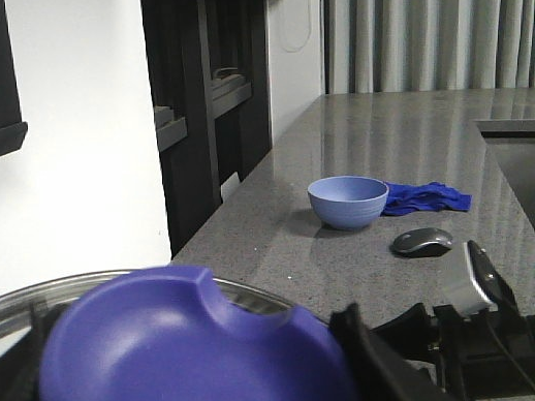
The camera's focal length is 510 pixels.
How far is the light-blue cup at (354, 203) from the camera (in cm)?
89.6
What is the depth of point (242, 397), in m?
0.09
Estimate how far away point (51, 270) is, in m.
0.59
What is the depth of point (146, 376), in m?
0.09
